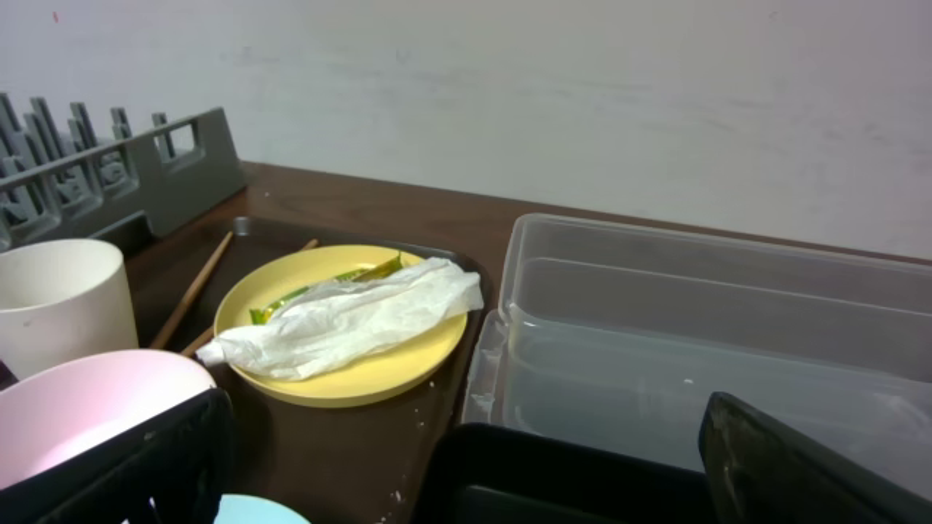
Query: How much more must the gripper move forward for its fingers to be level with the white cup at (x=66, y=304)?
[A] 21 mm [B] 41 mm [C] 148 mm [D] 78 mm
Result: [C]
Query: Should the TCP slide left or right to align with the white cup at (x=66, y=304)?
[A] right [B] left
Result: [B]
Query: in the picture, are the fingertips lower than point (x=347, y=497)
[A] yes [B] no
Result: [B]
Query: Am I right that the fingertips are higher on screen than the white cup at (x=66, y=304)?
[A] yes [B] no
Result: [B]
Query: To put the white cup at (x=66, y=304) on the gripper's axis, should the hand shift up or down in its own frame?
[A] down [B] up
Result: [A]
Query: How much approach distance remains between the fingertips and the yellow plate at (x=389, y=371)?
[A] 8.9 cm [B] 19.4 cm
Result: [B]
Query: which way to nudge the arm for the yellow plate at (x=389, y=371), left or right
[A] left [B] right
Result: [A]
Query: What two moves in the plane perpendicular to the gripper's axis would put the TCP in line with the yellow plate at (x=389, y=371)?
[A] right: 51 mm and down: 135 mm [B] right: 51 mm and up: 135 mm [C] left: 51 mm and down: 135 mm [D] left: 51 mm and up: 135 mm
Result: [C]
